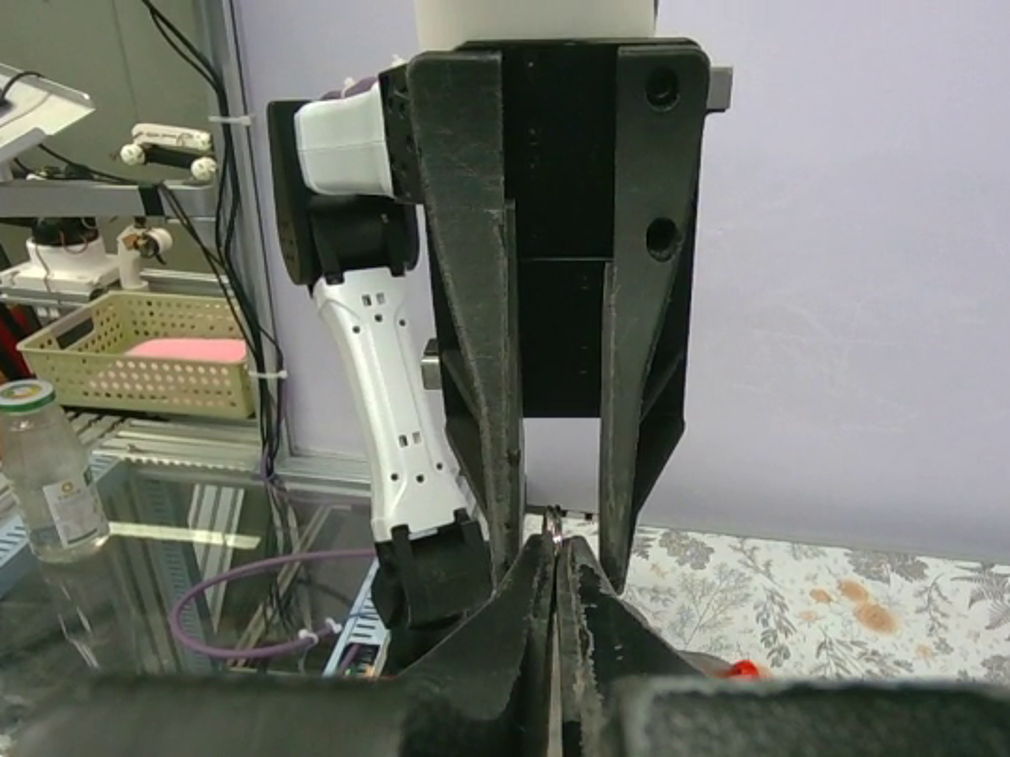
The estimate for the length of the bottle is 17.4 cm.
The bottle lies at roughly 63.4 cm from the camera.
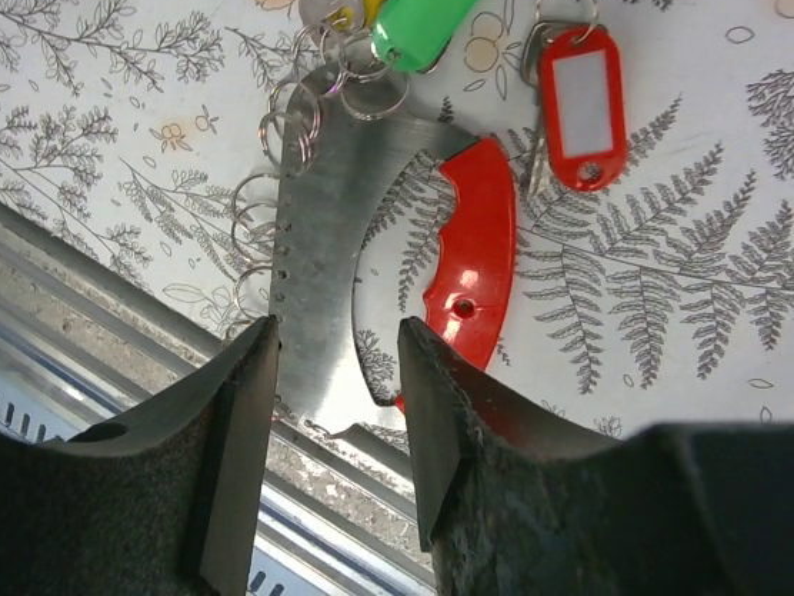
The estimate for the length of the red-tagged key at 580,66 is 4.8 cm.
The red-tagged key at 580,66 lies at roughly 16.3 cm from the camera.
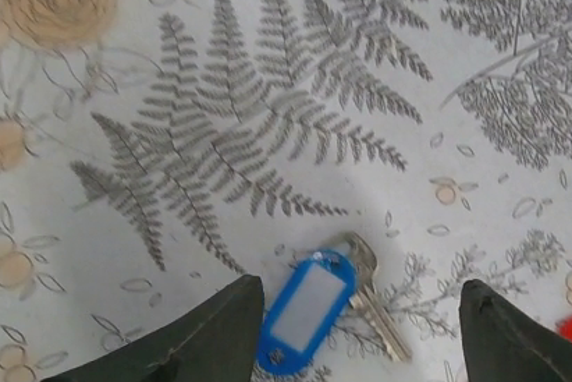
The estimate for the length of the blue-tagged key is 4.8 cm.
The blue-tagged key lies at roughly 19.5 cm from the camera.
